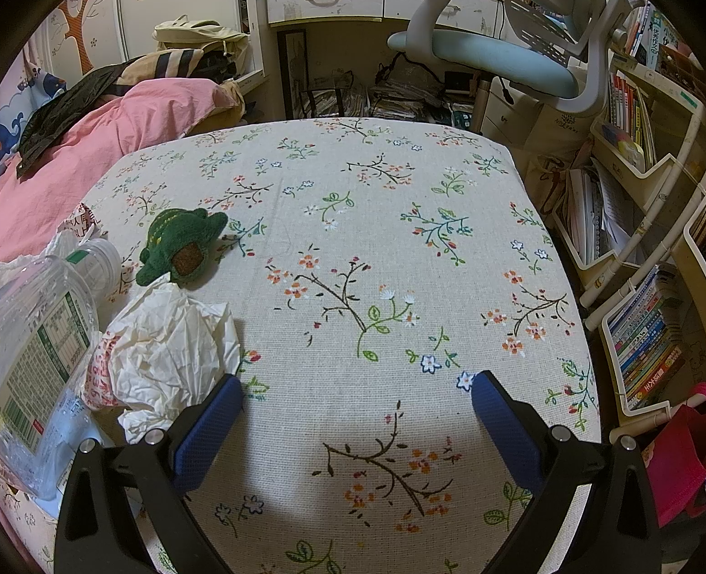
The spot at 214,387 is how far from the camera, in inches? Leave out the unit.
3.7

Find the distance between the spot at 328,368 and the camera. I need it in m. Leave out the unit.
0.116

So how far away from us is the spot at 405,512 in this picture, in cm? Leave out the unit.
7.8

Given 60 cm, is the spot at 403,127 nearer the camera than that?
yes

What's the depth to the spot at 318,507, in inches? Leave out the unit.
3.2

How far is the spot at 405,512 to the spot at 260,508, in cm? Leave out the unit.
5.6

